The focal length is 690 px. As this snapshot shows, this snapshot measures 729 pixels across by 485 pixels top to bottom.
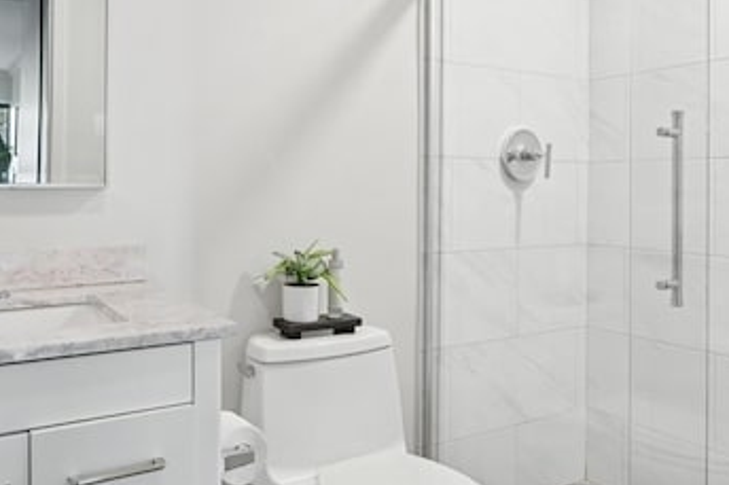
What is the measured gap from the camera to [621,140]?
83.3 inches

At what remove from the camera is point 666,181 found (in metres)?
1.67

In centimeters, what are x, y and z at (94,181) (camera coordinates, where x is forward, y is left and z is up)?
(160, 65, 15)

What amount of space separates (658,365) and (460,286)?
25.1 inches

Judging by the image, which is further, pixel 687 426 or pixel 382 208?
pixel 382 208

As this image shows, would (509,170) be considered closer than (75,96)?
No

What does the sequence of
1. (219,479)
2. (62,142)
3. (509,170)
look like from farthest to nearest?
1. (509,170)
2. (62,142)
3. (219,479)

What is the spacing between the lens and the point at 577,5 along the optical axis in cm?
225

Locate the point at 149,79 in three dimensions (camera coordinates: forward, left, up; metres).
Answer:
(1.67, 0.54, 0.41)

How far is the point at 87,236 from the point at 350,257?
2.49ft

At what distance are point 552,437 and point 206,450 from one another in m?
1.40

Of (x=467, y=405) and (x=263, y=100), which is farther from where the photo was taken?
(x=467, y=405)

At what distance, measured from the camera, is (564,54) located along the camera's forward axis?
7.41 feet

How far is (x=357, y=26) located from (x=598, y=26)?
80 cm

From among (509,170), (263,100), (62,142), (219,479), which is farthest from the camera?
(509,170)

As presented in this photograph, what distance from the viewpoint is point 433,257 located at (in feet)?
7.19

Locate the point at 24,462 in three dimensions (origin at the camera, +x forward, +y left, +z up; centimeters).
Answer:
(106, 54, -35)

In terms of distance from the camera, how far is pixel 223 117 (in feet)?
5.84

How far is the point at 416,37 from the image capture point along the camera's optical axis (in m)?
2.13

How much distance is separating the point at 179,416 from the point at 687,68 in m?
1.34

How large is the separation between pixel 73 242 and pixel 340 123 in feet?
2.67

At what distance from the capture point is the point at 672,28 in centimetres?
163

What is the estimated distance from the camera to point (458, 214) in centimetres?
219
